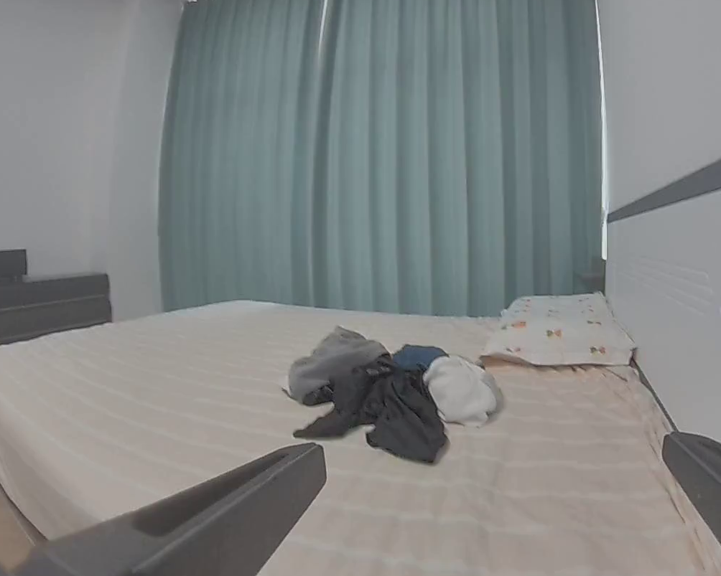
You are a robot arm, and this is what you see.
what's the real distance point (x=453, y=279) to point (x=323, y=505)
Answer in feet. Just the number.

5.3

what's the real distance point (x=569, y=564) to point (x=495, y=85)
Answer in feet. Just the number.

6.7

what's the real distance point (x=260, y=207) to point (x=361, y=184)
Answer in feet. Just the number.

2.6

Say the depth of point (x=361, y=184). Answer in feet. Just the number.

7.1

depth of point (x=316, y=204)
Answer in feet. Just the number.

7.6

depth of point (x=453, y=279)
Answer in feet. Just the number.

6.4

